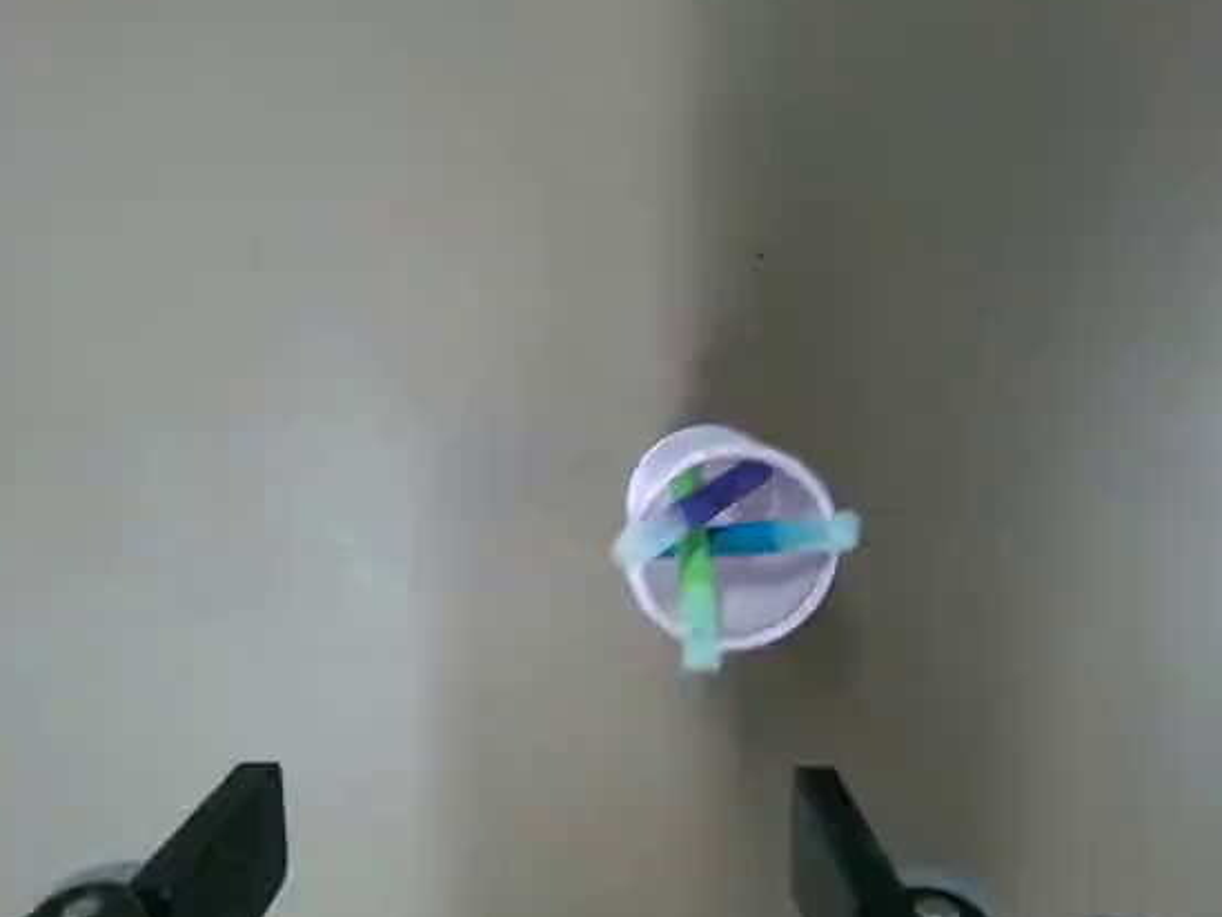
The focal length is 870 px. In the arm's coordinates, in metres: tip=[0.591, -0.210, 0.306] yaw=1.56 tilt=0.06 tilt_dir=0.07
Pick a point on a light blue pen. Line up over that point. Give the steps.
Light blue pen: pixel (744, 539)
Spot straight below the gripper: (580, 485)
Error right in the image ≈ 0.074 m
Error up in the image ≈ -0.011 m
Image right, in the arm's axes = (cos(yaw), sin(yaw)) = (cos(1.56), sin(1.56)) = (0.011, 1.000)
Image up, in the arm's axes = (-sin(yaw), cos(yaw)) = (-1.000, 0.011)
Move = error right × image right + error up × image up = 0.074 × (0.011, 1.000) + (-0.011) × (-1.000, 0.011) = (0.012, 0.074) m
Goal = tip + move = (0.591, -0.210) + (0.012, 0.074) = (0.603, -0.136) m
Distance to move = √(0.012² + 0.074²) = 0.075 m
Lined up before the move (within 0.02 m)? 0.075 ≥ 0.02, so no
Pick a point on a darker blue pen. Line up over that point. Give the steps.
Darker blue pen: pixel (726, 488)
Spot straight below the gripper: (580, 485)
Error right in the image ≈ 0.071 m
Error up in the image ≈ 0.006 m
Image right, in the arm's axes = (cos(yaw), sin(yaw)) = (cos(1.56), sin(1.56)) = (0.011, 1.000)
Image up, in the arm's axes = (-sin(yaw), cos(yaw)) = (-1.000, 0.011)
Move = error right × image right + error up × image up = 0.071 × (0.011, 1.000) + 0.006 × (-1.000, 0.011) = (-0.005, 0.071) m
Goal = tip + move = (0.591, -0.210) + (-0.005, 0.071) = (0.586, -0.139) m
Distance to move = √((-0.005)² + 0.071²) = 0.071 m
Lined up before the move (within 0.02 m)? 0.071 ≥ 0.02, so no
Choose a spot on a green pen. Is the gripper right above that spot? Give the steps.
Green pen: pixel (700, 599)
Spot straight below the gripper: (580, 485)
Error right in the image ≈ 0.053 m
Error up in the image ≈ -0.035 m
Image right, in the arm's axes = (cos(yaw), sin(yaw)) = (cos(1.56), sin(1.56)) = (0.011, 1.000)
Image up, in the arm's axes = (-sin(yaw), cos(yaw)) = (-1.000, 0.011)
Move = error right × image right + error up × image up = 0.053 × (0.011, 1.000) + (-0.035) × (-1.000, 0.011) = (0.036, 0.053) m
Goal = tip + move = (0.591, -0.210) + (0.036, 0.053) = (0.627, -0.157) m
Distance to move = √(0.036² + 0.053²) = 0.064 m
Lined up (within 0.02 m)? 0.064 ≥ 0.02, so no
